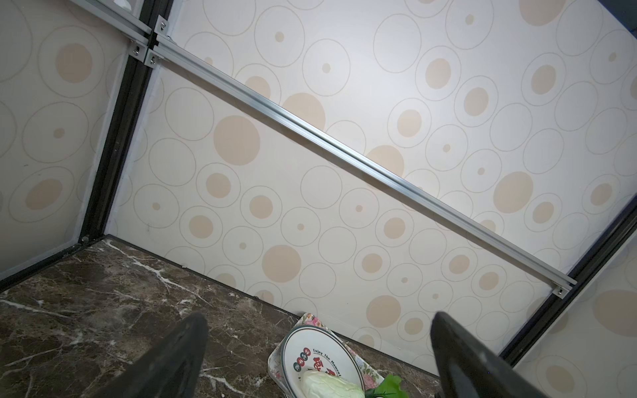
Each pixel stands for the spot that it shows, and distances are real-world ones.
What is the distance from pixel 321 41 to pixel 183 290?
59.0 centimetres

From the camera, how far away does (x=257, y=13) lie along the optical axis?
1.495 feet

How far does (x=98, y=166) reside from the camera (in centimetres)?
47.7

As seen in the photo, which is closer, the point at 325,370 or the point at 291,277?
the point at 325,370

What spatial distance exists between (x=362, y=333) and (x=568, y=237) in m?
0.635

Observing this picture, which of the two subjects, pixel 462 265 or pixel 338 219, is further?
pixel 462 265

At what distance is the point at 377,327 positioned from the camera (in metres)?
0.674

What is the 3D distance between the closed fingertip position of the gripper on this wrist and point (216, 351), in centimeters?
43.0

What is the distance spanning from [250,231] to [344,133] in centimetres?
32.9

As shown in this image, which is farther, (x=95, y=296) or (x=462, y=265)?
(x=462, y=265)

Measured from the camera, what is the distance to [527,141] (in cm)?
54.9

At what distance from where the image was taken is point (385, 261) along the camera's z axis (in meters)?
0.622

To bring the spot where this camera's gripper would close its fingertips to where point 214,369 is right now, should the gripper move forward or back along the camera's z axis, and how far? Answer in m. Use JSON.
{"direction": "forward", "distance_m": 0.294}

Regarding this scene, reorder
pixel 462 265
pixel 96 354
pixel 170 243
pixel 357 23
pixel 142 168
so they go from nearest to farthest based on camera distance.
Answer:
pixel 96 354 < pixel 357 23 < pixel 142 168 < pixel 170 243 < pixel 462 265

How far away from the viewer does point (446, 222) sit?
0.597m

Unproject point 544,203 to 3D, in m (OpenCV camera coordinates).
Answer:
(0.612, 0.009, 0.594)

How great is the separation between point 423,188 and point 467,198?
12.3 centimetres

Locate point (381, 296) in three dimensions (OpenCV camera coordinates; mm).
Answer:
(191, 266, 650)

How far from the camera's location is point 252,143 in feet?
1.714

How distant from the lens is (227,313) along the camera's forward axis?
0.497m

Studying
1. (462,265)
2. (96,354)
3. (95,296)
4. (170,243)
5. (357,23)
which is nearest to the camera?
(96,354)

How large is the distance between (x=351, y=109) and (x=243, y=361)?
0.536 meters

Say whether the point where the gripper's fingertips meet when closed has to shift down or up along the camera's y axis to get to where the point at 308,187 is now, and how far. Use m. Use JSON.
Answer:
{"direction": "up", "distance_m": 0.078}

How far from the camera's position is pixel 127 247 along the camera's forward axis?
51.7 centimetres

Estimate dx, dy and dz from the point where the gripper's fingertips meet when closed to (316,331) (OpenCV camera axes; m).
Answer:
(0.003, 0.258, 0.460)

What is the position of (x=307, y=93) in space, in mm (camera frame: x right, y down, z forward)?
(-19, -222, 498)

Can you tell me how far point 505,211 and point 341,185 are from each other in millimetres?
450
